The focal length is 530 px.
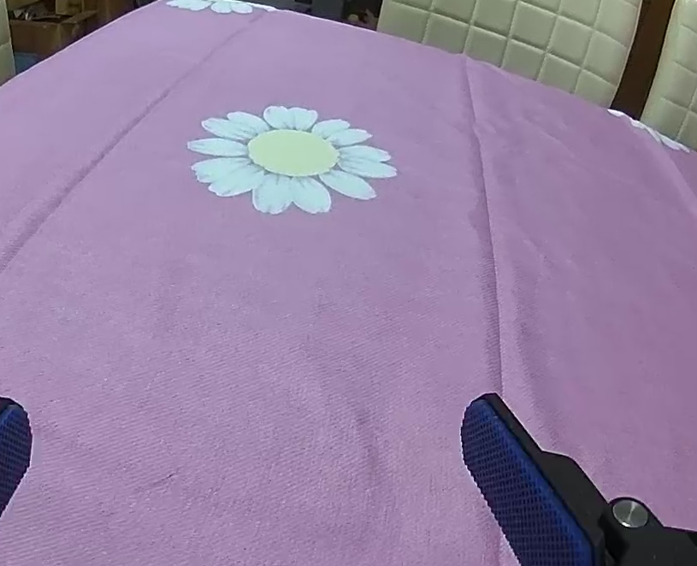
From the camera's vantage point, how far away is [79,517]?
0.150m

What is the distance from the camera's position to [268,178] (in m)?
0.316

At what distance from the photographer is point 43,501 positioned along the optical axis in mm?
150

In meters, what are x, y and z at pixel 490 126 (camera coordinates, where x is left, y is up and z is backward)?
(-0.131, 0.136, -0.449)

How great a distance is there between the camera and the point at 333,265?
0.894 feet

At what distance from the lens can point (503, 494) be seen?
3.81 inches

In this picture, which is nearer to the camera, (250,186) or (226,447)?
(226,447)

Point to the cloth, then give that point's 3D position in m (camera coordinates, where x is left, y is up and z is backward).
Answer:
[247, 310], at (0.046, -0.013, -0.237)

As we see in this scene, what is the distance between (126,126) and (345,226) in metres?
0.171

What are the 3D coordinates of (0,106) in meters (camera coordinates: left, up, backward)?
(0.262, 0.137, -0.323)

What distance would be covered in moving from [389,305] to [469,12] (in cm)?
62.4

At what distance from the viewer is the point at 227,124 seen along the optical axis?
13.96 inches

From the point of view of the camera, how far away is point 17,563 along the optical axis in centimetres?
13.1

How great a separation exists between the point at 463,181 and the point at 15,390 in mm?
308

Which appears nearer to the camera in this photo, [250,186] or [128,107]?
[250,186]

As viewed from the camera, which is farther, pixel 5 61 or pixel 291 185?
pixel 5 61

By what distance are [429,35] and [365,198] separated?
53.1cm

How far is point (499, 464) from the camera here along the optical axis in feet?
0.328
